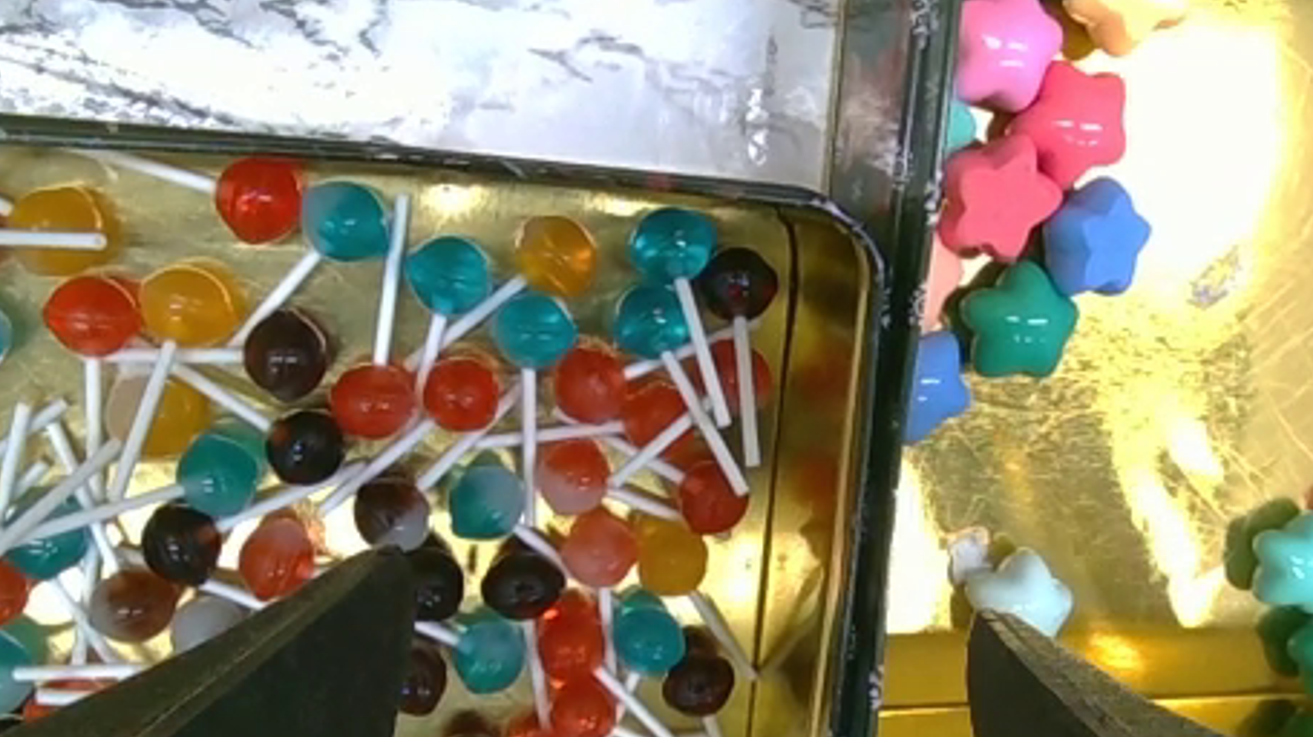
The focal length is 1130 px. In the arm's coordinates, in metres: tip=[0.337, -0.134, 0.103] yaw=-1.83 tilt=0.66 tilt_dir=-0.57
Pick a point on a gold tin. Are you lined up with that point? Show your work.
Gold tin: pixel (1213, 387)
Spot straight below the gripper: (605, 507)
Error right in the image ≈ 0.135 m
Error up in the image ≈ 0.018 m
Image right, in the arm's axes = (cos(yaw), sin(yaw)) = (cos(-1.83), sin(-1.83)) = (-0.256, -0.967)
Image up, in the arm's axes = (-sin(yaw), cos(yaw)) = (0.967, -0.256)
Move = error right × image right + error up × image up = 0.135 × (-0.256, -0.967) + 0.018 × (0.967, -0.256) = (-0.017, -0.135) m
Target = tip + move = (0.337, -0.134) + (-0.017, -0.135) = (0.320, -0.269) m
Distance to move = √((-0.017)² + (-0.135)²) = 0.136 m
Lined up (within 0.02 m)? 0.136 ≥ 0.02, so no
